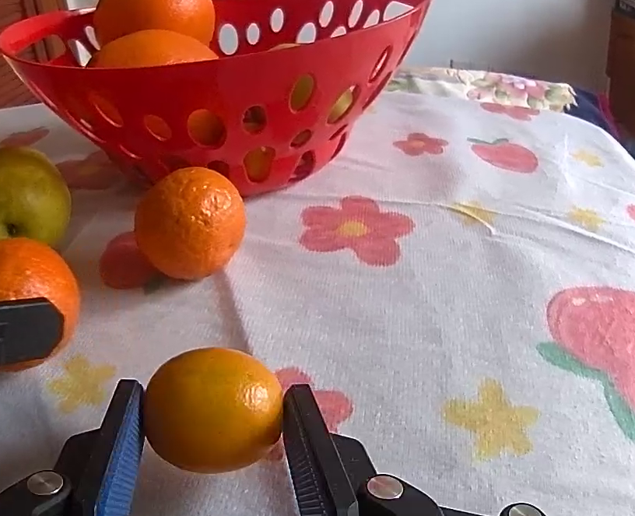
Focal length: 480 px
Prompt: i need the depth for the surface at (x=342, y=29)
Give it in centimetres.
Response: Somewhere near 31.6 centimetres.

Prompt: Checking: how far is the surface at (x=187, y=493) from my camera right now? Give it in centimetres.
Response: About 12.0 centimetres from the camera.

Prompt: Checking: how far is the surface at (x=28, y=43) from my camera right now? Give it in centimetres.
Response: Approximately 23.0 centimetres.

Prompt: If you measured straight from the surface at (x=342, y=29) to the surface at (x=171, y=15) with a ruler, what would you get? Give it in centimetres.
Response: Close to 12.3 centimetres.

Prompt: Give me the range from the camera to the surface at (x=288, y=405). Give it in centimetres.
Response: It's about 11.1 centimetres away.

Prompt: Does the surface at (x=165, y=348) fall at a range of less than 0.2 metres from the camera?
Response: yes

